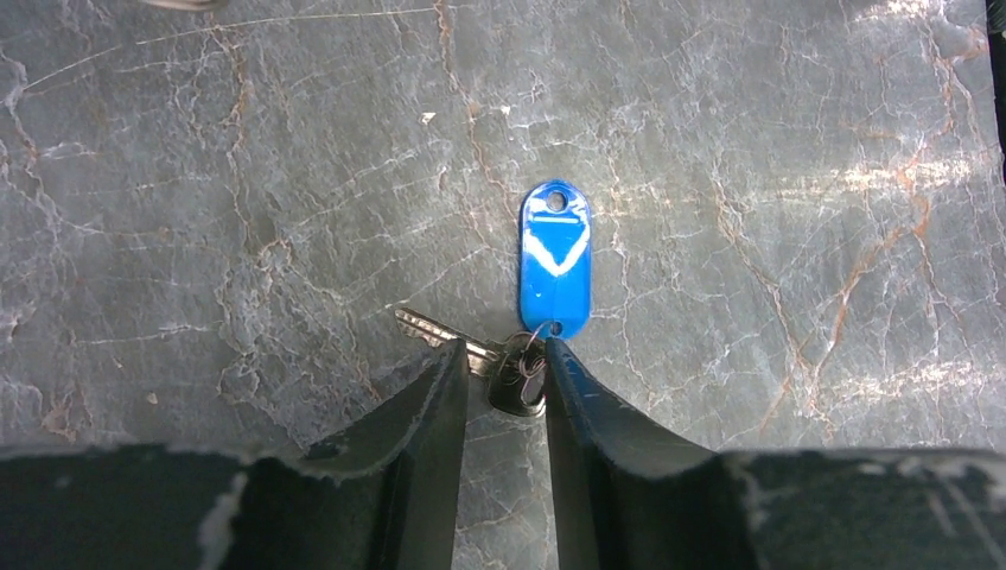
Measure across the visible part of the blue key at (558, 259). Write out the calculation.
Real span ≈ 2.2 cm
Endpoints: (521, 259), (590, 259)
Span in the image = 590 − 521 = 69 px
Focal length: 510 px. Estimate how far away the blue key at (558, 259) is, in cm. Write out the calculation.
Distance = focal length × real span / span in the image = 510 × 2.2 / 69 = 16.3 cm
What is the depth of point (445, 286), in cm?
15.3
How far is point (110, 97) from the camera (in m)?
0.137
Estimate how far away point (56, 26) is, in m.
0.135
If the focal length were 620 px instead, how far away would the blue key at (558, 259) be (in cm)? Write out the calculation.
Distance = focal length × real span / span in the image = 620 × 2.2 / 69 = 19.8 cm
